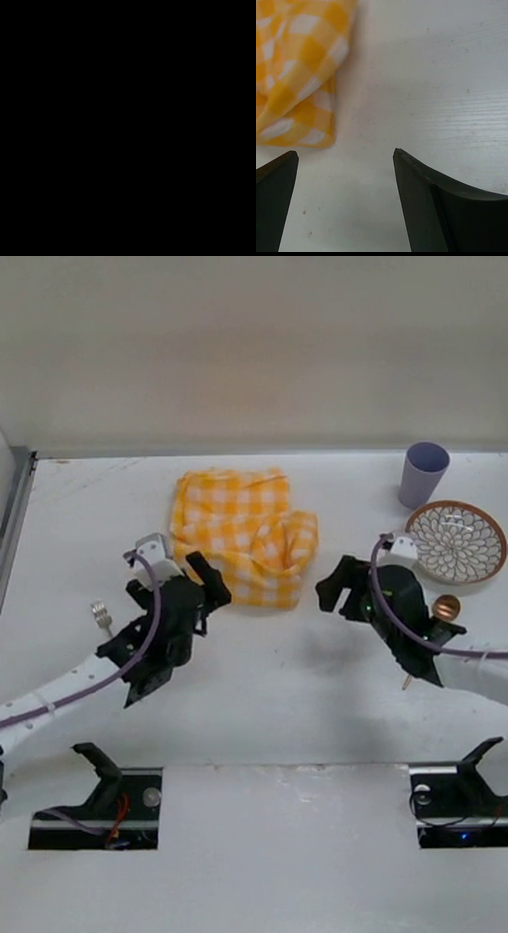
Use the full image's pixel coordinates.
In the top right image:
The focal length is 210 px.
gripper tip distance to the cloth at column 319, row 126	0.095 metres
